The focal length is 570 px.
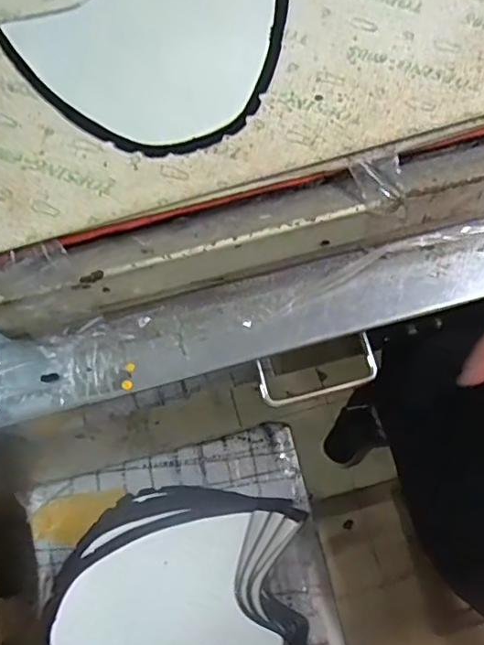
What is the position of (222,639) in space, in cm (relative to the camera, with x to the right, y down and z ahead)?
(-1.6, 25.8, 43.6)

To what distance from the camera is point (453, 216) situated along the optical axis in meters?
0.48

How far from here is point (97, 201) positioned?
0.43 meters

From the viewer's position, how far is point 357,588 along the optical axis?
1.09 m

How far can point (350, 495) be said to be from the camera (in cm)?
114.9

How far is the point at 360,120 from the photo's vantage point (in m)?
0.44

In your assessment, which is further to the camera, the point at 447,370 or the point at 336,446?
the point at 336,446

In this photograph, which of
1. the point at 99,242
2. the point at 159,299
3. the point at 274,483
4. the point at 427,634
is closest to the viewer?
the point at 99,242

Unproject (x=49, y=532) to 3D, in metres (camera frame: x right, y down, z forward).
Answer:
(-0.208, 0.231, 0.614)

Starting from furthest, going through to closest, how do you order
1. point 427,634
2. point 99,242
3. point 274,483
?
point 427,634 → point 274,483 → point 99,242

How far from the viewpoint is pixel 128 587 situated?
0.47m

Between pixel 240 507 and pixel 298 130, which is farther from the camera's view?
pixel 240 507

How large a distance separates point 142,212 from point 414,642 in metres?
1.04

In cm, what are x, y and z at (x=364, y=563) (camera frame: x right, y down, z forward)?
(25.5, 50.2, 111.2)

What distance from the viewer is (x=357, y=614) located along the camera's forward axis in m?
1.06

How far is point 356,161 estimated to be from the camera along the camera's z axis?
0.43m

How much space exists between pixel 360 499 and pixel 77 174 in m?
0.93

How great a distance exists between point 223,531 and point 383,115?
35.8 centimetres

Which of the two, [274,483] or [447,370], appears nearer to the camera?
[447,370]

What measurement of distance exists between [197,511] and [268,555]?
0.07 m

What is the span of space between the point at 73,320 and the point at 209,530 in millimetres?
208

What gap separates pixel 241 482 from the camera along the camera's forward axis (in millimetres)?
618

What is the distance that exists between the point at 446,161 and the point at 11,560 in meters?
1.08
